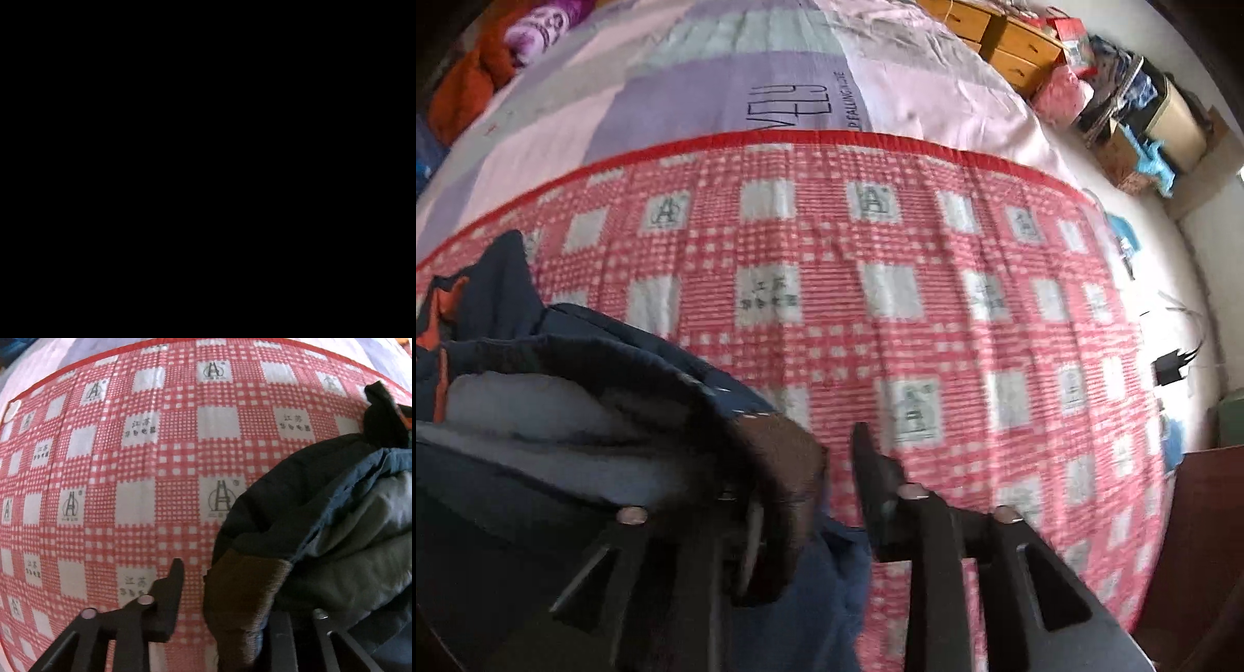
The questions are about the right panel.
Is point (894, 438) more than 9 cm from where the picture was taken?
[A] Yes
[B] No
[A] Yes
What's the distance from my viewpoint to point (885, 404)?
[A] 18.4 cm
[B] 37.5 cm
[A] 18.4 cm
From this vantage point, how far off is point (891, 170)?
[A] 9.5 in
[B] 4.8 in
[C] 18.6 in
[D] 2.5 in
[A] 9.5 in
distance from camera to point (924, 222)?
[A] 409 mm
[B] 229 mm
[B] 229 mm
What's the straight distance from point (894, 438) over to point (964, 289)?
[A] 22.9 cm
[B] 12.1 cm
[B] 12.1 cm
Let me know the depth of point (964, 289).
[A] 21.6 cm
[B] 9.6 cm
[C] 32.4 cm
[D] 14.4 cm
[A] 21.6 cm
